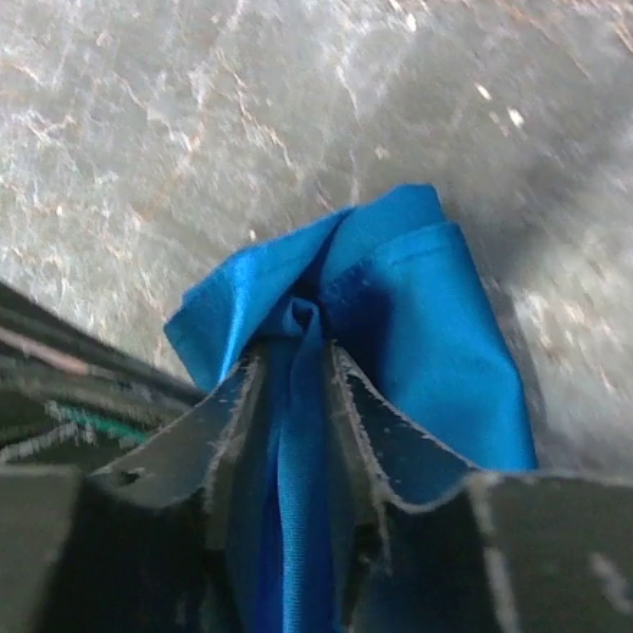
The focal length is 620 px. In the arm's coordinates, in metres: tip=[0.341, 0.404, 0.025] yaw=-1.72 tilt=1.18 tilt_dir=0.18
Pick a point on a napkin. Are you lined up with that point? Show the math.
Napkin: at (416, 304)
Where the gripper would land if it went straight down: (332, 362)
Offset right in the picture ≈ 0.034 m
Offset up in the picture ≈ 0.010 m
Picture right, in the arm's axes = (cos(yaw), sin(yaw)) = (cos(-1.72), sin(-1.72)) = (-0.149, -0.989)
Picture up, in the arm's axes = (-sin(yaw), cos(yaw)) = (0.989, -0.149)
Move = offset right × picture right + offset up × picture up = 0.034 × (-0.149, -0.989) + 0.010 × (0.989, -0.149) = (0.005, -0.035) m
Goal = tip + move = (0.341, 0.404) + (0.005, -0.035) = (0.346, 0.369) m
Distance to move = √(0.005² + (-0.035)²) = 0.035 m
Lined up (within 0.02 m)? 0.035 ≥ 0.02, so no
